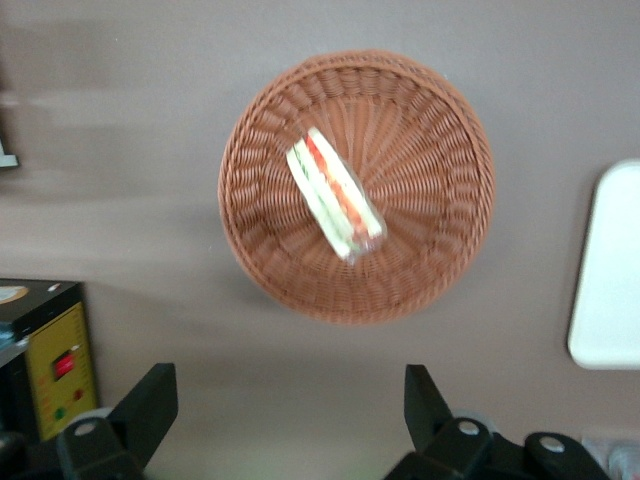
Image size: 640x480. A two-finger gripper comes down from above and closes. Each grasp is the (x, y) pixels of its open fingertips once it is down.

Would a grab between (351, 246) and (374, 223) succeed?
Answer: No

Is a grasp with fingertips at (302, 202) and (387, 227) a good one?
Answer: No

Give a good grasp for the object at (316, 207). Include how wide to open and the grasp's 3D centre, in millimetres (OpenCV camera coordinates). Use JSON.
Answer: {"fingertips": [[305, 234], [378, 184]], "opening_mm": 85, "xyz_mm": [18, -34, 373]}

